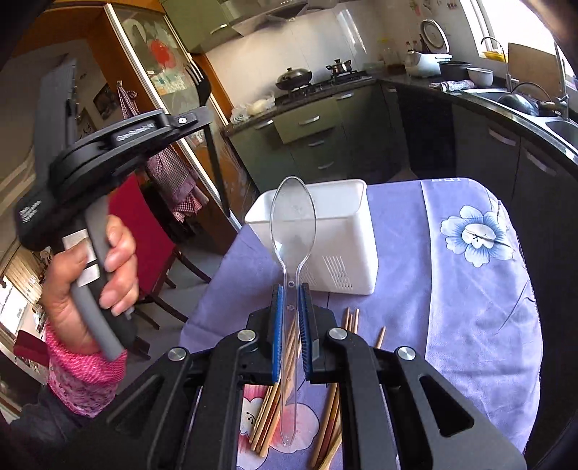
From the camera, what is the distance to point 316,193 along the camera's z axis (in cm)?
26.1

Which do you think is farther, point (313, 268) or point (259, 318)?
point (313, 268)

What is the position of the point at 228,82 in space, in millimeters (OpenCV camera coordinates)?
(-570, -1530, 1733)

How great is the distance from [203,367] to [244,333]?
2.1 centimetres

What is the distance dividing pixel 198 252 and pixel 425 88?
2.196 m

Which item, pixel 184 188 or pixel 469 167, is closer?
pixel 469 167

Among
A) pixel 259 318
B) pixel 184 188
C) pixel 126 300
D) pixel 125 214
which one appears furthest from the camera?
pixel 184 188

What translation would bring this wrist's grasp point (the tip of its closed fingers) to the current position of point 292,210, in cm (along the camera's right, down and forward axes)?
(0.3, -5.6, 2.3)

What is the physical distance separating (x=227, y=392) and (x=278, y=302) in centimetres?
5.7

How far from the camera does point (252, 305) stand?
378 mm

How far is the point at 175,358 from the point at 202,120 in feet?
0.602

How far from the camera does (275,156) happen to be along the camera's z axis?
5.692ft

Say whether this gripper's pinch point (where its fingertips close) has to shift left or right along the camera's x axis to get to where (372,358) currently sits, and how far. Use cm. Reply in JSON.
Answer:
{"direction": "right", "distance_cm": 2.9}

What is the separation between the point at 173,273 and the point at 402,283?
210.5 centimetres

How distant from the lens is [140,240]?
1093 millimetres

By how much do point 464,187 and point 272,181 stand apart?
1.690 metres

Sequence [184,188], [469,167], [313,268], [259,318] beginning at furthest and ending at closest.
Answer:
1. [184,188]
2. [469,167]
3. [313,268]
4. [259,318]

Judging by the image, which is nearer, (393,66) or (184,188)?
(184,188)

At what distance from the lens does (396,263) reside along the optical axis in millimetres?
318

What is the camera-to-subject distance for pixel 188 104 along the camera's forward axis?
1224mm

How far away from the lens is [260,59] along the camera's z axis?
1585 millimetres

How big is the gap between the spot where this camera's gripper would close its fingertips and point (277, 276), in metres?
0.280

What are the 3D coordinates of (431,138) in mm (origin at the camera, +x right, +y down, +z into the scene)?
(788, -547, 933)

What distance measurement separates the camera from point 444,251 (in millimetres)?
288

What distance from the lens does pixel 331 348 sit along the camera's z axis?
0.076 meters

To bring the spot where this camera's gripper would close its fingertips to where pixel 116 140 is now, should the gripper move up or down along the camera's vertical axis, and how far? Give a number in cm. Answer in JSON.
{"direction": "up", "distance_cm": 9.0}

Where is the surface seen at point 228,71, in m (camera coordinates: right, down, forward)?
(-0.572, -1.619, 1.658)
